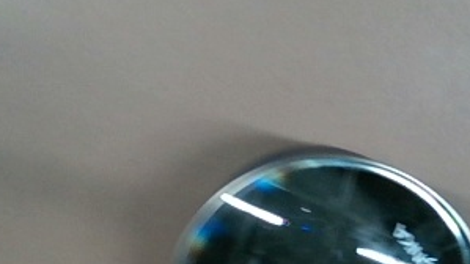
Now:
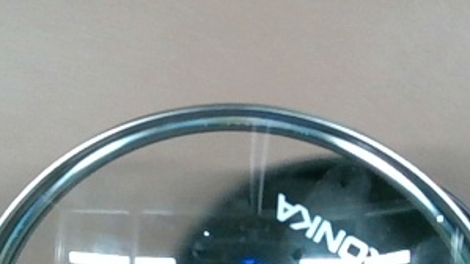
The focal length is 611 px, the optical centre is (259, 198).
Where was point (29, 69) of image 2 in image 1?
out of view
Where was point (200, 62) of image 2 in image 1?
[286, 30]
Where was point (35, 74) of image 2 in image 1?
out of view
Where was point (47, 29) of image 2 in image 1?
out of view
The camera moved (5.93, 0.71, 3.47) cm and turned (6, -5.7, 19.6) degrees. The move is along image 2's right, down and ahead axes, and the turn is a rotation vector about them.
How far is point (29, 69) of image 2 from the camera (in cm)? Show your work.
Same point in image 1: out of view, so can't triangulate
Depth by eye: about 35.8 cm
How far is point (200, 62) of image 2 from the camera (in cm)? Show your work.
Same point in image 1: (286, 30)
Lens distortion: small
Corrected for the turn = (286, 30) rotated by (-6, 5.7, -19.6) degrees = (298, 86)
Disparity in x = 298 - 200 = 98 px
Pixels from centre = 298 - 259 = 39 px
Depth = (focal length * move right - pixels from centre * move ahead) / disparity = (611 * 5.93 - 39 * 3.47) / 98 = (3623.23 - 135.33) / 98 = 3487.9 / 98 = 35.6 cm
